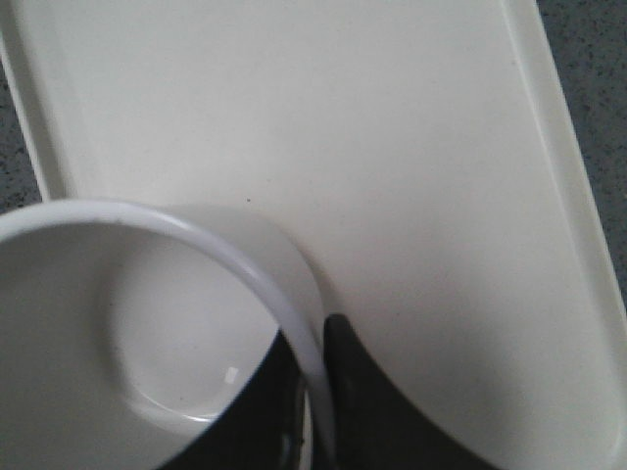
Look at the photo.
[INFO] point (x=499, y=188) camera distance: 0.224 m
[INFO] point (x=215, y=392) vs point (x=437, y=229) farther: point (x=437, y=229)
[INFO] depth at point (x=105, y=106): 0.201 m
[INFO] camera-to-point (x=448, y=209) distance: 0.220 m
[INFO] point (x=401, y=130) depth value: 0.218 m
